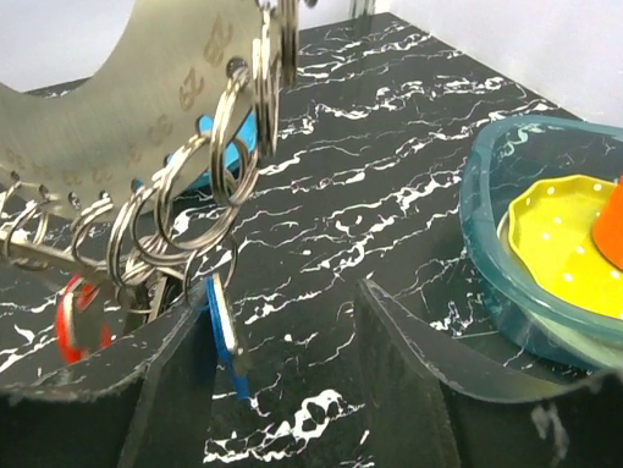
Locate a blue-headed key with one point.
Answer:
(220, 320)

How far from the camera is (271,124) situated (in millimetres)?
72

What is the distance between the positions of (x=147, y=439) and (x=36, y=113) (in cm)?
7.4

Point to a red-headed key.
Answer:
[78,320]

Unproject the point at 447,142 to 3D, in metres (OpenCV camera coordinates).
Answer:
(0.161, -0.108, 0.571)

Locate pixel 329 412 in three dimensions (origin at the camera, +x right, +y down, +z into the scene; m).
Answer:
(0.012, 0.123, 0.331)

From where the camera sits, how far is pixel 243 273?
1.346ft

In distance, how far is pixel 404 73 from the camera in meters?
0.684

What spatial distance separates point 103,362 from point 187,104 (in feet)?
0.154

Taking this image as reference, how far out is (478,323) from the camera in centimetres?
39.2

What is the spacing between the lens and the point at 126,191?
95 millimetres

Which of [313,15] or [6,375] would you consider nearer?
[6,375]

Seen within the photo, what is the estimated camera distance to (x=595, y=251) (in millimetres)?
429

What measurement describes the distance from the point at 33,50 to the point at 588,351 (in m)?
0.701

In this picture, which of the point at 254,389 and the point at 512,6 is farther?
the point at 512,6

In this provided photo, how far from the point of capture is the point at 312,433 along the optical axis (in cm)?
32.0

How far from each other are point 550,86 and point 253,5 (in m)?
0.698

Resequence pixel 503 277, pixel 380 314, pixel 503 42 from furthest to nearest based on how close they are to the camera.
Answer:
pixel 503 42, pixel 503 277, pixel 380 314

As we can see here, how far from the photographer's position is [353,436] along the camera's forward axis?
32.0cm
